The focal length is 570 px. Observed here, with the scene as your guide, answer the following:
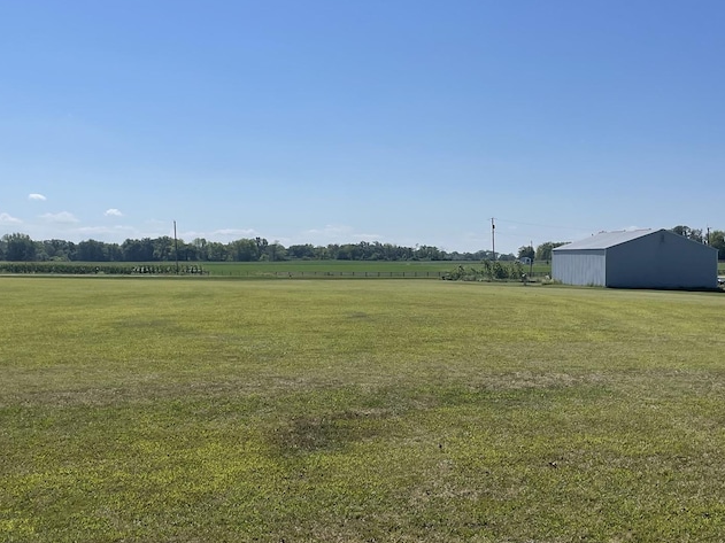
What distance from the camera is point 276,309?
24.3 meters

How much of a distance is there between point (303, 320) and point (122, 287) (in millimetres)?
27170

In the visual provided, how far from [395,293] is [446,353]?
2302 centimetres

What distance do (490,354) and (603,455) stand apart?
6940 millimetres

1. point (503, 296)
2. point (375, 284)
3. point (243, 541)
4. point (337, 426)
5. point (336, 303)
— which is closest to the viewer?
point (243, 541)

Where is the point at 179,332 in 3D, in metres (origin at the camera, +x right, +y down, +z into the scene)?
(-5.47, 1.83, 17.14)

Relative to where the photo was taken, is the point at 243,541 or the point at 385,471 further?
the point at 385,471

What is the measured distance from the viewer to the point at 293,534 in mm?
4816

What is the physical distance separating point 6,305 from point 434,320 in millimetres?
19055

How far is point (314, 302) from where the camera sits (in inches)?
1104

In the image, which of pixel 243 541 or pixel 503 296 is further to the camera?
pixel 503 296

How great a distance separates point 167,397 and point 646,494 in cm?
689

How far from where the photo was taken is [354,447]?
22.8ft

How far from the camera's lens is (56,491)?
556 centimetres

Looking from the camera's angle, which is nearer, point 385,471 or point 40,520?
point 40,520

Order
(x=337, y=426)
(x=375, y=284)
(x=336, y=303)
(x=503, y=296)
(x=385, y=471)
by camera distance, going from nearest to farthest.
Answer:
(x=385, y=471) < (x=337, y=426) < (x=336, y=303) < (x=503, y=296) < (x=375, y=284)

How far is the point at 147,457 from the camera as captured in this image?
6494mm

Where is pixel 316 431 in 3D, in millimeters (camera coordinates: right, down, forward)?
(-607, 2109, 7562)

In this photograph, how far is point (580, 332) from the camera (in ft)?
58.8

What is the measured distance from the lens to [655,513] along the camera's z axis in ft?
17.0

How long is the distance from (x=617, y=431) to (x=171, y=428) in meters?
5.87

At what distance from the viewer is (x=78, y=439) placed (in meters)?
7.11

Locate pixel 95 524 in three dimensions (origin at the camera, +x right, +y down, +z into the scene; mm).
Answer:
(-2304, 2186, 4947)
